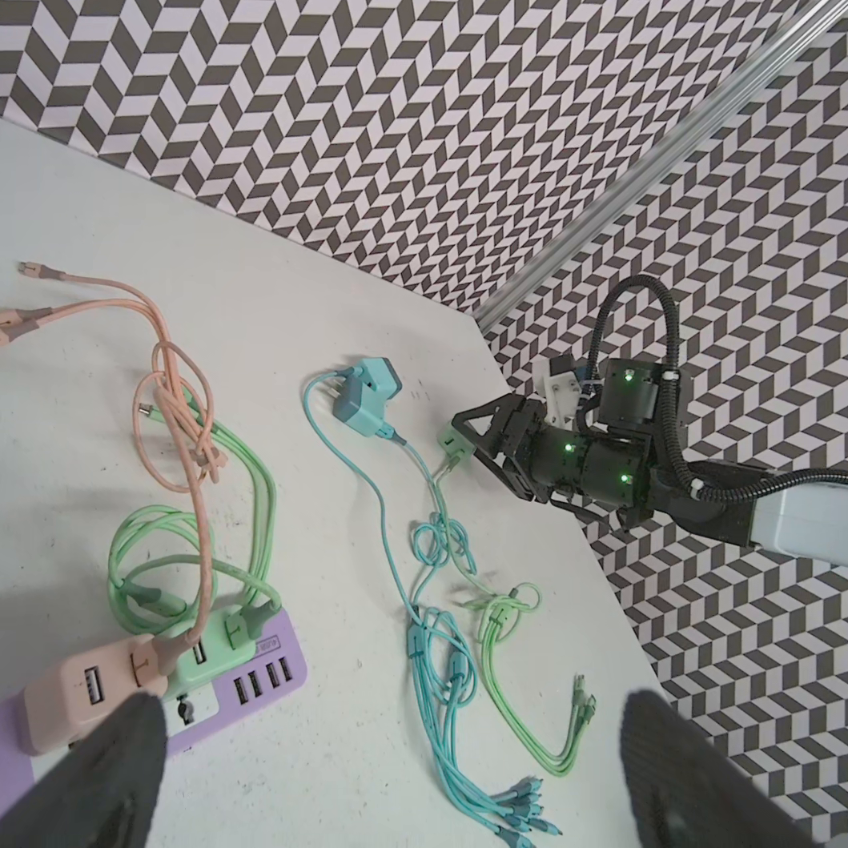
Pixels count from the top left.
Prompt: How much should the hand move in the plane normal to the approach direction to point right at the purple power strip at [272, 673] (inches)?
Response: Aligning the claw with the purple power strip at [272, 673] in the end effector's frame takes 2.5 in left and 7.0 in down.

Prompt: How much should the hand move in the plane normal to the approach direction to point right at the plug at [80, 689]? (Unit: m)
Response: The sideways and vertical offset from the gripper's axis to the plug at [80, 689] is 0.113 m left and 0.090 m down.

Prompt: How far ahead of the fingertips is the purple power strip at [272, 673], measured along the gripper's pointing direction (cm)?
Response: 15.6 cm more.

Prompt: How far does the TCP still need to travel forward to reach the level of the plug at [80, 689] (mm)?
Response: 78 mm in the pointing direction.

